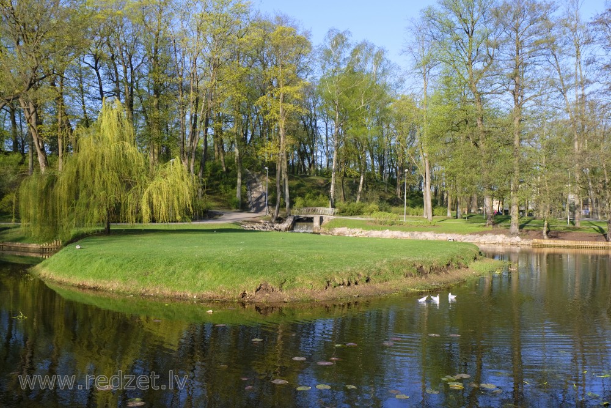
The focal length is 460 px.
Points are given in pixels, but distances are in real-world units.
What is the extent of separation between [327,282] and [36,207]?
1527 centimetres

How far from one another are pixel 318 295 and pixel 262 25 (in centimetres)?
3716

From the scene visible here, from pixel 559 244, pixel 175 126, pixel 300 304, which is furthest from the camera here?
pixel 175 126

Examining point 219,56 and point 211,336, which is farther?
point 219,56

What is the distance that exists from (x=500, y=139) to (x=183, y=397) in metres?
36.2

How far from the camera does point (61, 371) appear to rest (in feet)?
25.4

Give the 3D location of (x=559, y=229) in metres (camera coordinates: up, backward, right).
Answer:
(-2.12, -38.72, 21.47)

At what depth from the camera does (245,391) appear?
693 centimetres

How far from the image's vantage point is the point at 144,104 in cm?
4200

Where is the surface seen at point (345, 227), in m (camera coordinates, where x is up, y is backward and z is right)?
(-2.08, -39.91, 3.49)

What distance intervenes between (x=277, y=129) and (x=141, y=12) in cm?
1783

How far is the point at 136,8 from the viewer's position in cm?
3712

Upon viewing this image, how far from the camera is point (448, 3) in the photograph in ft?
126

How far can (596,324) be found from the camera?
11227 mm

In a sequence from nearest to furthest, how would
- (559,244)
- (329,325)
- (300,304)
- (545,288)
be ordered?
(329,325)
(300,304)
(545,288)
(559,244)

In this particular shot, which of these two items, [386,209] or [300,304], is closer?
[300,304]

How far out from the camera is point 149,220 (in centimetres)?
2562

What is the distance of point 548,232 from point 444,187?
11.3 m

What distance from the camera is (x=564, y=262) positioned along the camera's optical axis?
79.5ft

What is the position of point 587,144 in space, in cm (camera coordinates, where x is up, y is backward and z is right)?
(472, -3612, 2225)

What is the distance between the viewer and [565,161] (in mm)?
33094

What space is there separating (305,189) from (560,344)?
167 ft
